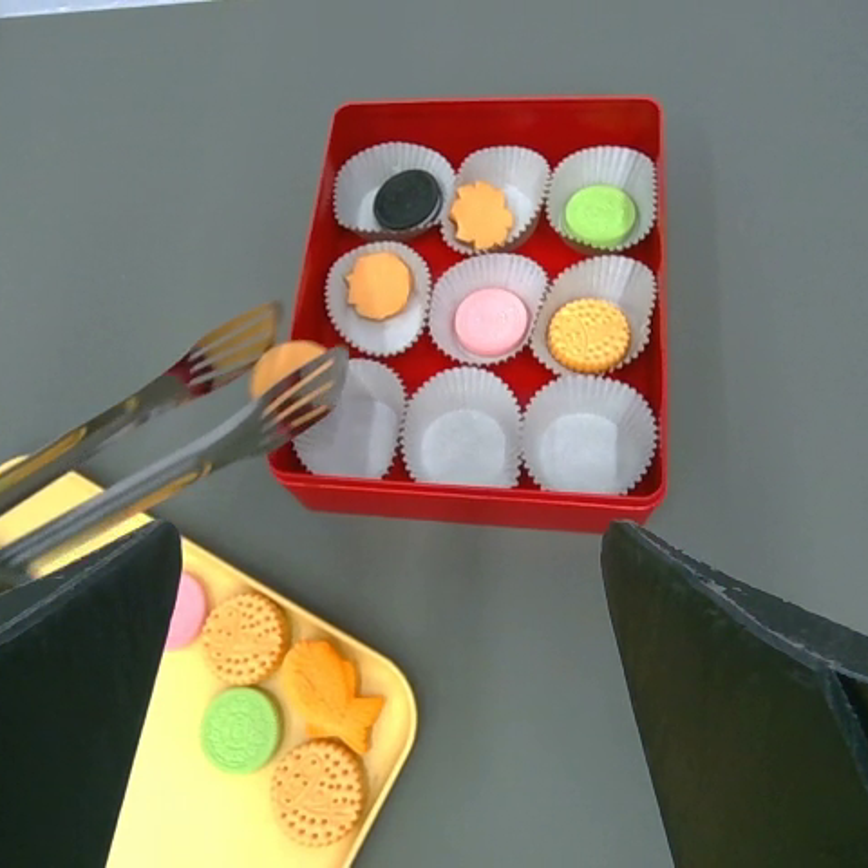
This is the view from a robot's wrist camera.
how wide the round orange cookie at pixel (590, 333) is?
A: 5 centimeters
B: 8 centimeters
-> A
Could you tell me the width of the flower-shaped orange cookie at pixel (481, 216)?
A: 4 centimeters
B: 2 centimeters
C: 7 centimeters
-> A
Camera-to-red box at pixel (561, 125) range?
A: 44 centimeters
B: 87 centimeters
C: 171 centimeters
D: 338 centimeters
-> A
